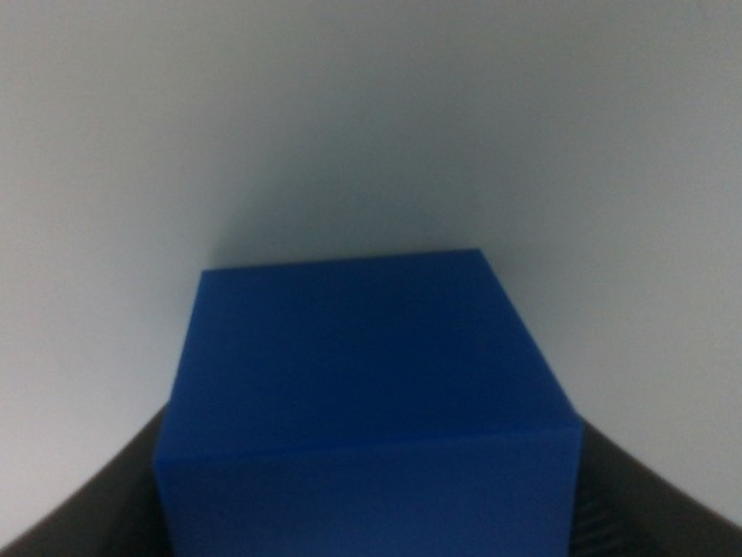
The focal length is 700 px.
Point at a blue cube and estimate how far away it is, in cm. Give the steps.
Location: (370, 433)
Opposite edges: (169, 403), (568, 403)
Apparent size = 568 - 169 = 399 px
Physical size ≈ 4.9 cm
Distance = focal length × physical size / apparent size = 700 × 4.9 / 399 = 8.6 cm
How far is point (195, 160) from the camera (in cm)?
11.6
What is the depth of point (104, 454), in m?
0.14
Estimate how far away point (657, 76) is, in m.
0.12
